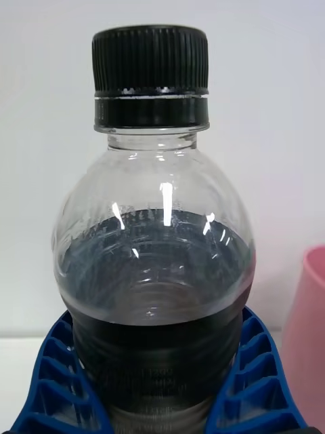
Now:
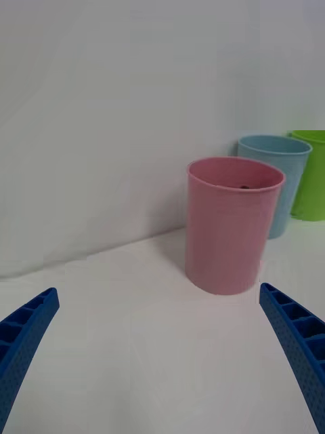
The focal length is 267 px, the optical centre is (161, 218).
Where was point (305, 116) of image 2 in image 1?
out of view
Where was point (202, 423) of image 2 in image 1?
out of view
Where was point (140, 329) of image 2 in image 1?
out of view
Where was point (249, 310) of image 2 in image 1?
out of view
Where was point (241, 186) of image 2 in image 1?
out of view
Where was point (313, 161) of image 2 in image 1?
out of view
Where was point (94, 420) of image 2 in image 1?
out of view
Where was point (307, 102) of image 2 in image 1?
out of view
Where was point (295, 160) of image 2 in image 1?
out of view
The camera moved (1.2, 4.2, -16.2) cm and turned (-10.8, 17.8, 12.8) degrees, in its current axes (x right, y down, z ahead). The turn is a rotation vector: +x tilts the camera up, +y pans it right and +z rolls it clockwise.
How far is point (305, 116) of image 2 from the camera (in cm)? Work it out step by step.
In image 1: out of view, so can't triangulate
Estimated depth ≈ 75.1 cm
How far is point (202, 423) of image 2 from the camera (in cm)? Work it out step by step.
In image 1: out of view, so can't triangulate
Estimated depth ≈ 31.8 cm
